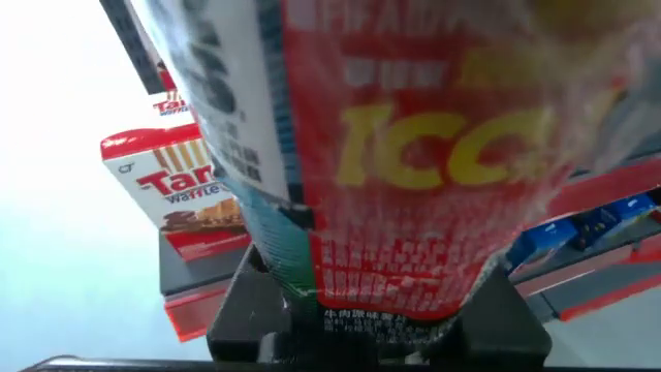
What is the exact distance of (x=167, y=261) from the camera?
0.961 ft

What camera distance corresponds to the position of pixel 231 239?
0.959 feet

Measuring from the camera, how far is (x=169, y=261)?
292 millimetres

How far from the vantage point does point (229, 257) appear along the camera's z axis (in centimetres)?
29.9

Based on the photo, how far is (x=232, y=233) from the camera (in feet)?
0.943
